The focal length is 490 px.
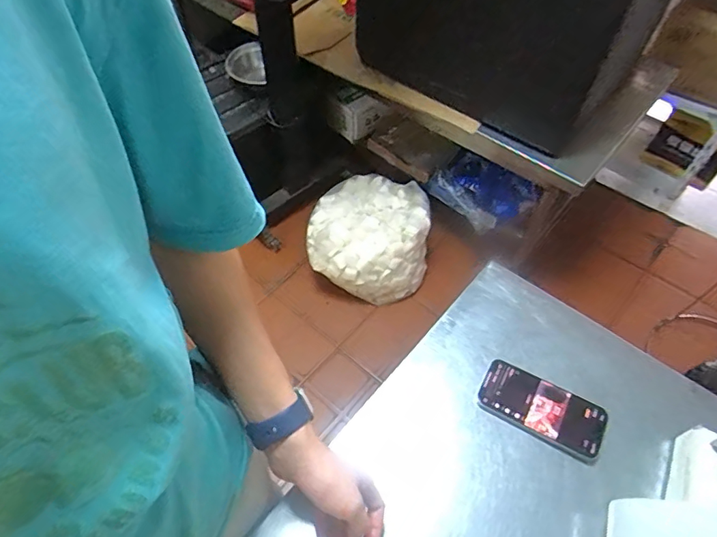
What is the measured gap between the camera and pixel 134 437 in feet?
0.838

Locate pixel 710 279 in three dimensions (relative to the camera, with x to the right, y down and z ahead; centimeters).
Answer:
(114.6, 3.4, 163.4)

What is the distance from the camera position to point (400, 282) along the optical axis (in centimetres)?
156.7

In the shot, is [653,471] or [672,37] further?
[672,37]

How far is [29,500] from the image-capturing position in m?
0.225

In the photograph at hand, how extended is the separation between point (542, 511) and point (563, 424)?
0.101 meters

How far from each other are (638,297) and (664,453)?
1318mm

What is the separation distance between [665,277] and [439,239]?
78.8cm

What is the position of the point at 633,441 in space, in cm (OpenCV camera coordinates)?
(32.2, 20.3, 58.3)

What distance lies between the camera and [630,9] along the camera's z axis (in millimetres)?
988

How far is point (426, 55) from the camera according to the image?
4.710 feet

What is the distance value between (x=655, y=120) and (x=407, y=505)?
2021 mm

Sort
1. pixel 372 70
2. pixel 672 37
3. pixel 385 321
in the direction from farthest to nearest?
pixel 672 37 > pixel 385 321 > pixel 372 70

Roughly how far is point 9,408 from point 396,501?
0.453m

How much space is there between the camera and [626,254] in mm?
1813

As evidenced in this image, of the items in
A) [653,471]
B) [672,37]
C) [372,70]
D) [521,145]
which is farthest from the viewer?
[672,37]

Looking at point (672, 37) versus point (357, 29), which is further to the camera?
point (672, 37)

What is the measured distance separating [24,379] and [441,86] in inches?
58.66

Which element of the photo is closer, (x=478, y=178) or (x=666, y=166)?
(x=478, y=178)

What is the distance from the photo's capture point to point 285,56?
1337 millimetres

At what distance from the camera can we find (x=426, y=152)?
5.748ft

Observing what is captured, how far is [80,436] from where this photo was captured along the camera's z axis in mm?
234

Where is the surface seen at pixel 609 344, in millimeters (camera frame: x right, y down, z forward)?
(331, 100, 657)
